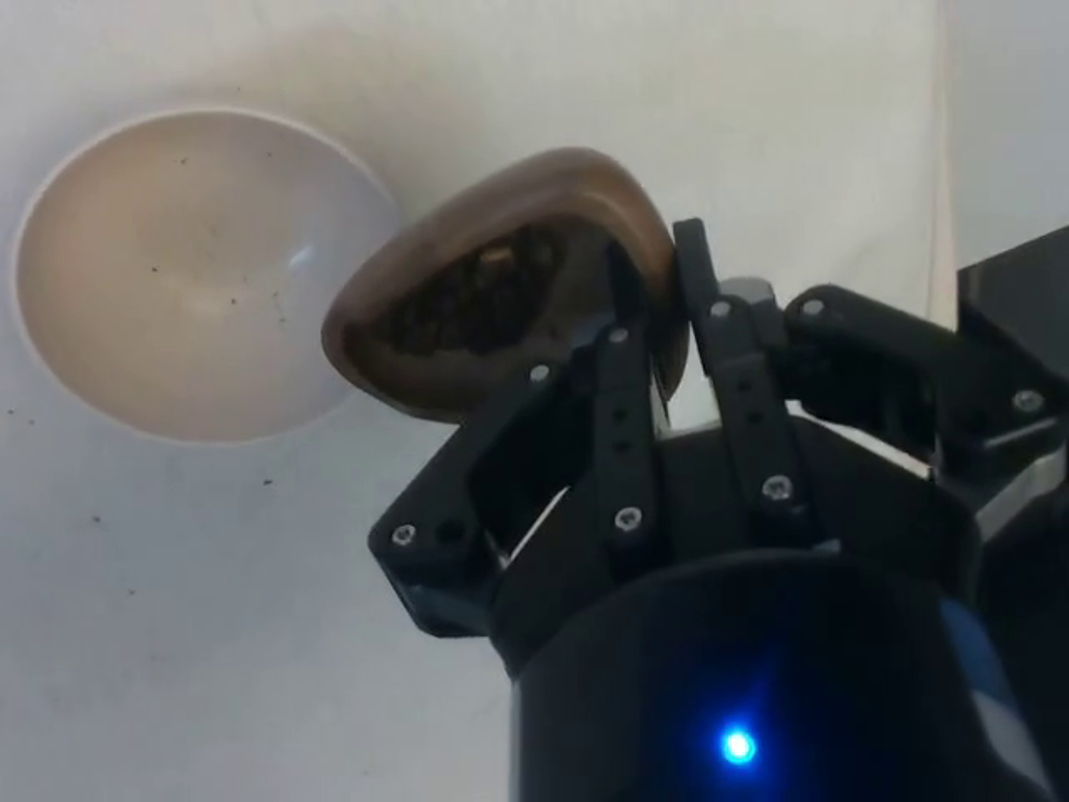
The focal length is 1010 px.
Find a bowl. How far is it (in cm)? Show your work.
Pixel: (184, 268)
Endpoints: (146, 432), (245, 113)
Apparent span = sqrt((245 - 146)^2 + (432 - 113)^2) = 334 px
Actual span ≈ 11.9 cm
Distance from the camera = focal length * actual span / apparent span = 1010 * 11.9 / 334 = 36.0 cm
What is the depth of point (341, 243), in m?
0.37
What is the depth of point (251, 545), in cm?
44.1
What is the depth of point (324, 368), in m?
0.39
